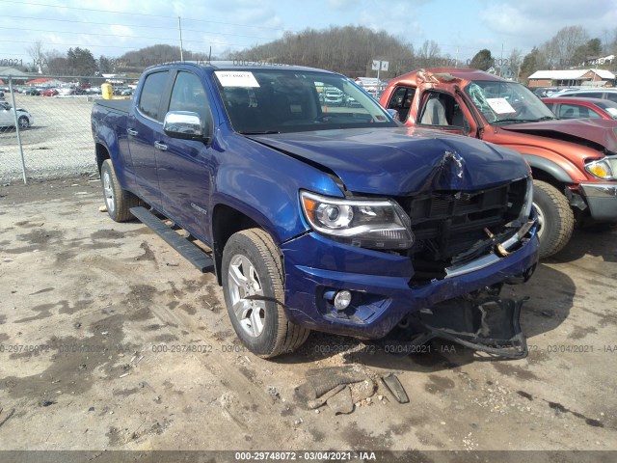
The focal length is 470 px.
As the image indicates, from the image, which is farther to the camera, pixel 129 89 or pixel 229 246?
pixel 129 89

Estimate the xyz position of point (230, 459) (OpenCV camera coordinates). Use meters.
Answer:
(-0.39, 1.15, 2.37)

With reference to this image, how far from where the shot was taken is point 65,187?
867 centimetres

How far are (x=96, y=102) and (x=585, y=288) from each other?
610cm

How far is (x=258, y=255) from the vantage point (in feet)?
9.03

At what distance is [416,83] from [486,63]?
2649cm

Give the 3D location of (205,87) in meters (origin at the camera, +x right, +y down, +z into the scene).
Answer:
(-0.78, -1.10, 3.60)

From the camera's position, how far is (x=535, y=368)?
10.2 ft

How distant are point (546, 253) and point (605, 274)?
611 mm

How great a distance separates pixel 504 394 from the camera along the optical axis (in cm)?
286

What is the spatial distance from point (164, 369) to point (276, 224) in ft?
4.34

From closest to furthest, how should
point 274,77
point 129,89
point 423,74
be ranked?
point 274,77 < point 423,74 < point 129,89

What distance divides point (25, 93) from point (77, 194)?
117ft

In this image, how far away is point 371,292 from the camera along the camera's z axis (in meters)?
2.45

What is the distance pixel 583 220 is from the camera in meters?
5.22

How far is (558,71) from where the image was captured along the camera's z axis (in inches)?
2621

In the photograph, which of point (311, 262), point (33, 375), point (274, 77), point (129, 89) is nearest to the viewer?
point (311, 262)

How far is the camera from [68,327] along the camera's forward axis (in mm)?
3609

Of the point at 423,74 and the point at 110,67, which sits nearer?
the point at 423,74

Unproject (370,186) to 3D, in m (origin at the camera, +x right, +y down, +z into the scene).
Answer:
(0.32, -0.23, 2.44)

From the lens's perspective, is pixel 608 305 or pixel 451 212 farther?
pixel 608 305

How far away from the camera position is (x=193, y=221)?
386 centimetres

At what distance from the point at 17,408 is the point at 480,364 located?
2.86 meters
